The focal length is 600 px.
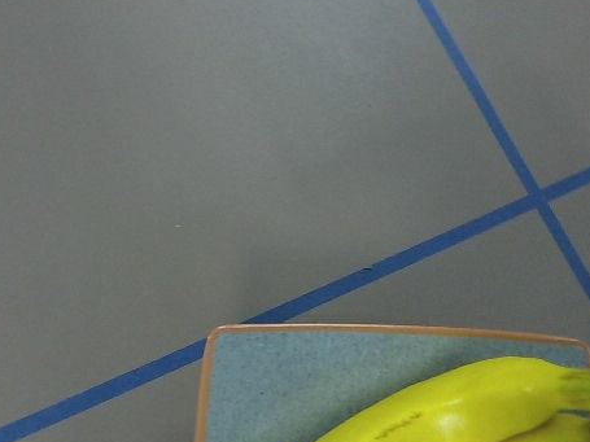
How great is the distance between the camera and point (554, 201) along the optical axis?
42.8 cm

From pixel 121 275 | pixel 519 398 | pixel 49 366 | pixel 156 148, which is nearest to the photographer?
pixel 519 398

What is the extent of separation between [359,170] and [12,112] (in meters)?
0.228

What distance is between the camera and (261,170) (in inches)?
15.54

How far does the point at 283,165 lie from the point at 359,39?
0.373 ft

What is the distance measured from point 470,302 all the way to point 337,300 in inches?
3.44

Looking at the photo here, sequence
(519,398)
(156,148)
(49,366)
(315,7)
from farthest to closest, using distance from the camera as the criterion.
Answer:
1. (315,7)
2. (156,148)
3. (49,366)
4. (519,398)

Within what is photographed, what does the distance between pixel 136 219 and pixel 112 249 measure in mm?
24

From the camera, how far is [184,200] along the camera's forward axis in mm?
379

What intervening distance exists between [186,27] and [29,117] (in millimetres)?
122

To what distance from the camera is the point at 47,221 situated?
0.359 meters

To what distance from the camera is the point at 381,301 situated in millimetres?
385

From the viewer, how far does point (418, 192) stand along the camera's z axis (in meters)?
0.411

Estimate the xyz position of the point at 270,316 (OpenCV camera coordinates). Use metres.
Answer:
(-0.015, 0.059, 0.369)

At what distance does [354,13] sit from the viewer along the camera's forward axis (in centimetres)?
44.1

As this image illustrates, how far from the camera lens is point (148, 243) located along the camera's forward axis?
1.205 ft

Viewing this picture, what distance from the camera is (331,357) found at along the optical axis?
1.015 feet

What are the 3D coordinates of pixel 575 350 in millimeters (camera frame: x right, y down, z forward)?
(149, 69, 328)

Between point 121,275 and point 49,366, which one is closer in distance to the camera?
point 49,366

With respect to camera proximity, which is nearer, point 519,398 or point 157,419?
point 519,398

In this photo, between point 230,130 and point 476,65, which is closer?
point 230,130

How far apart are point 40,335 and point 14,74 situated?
170 mm

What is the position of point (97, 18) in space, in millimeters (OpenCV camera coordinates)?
(-134, -137, 404)
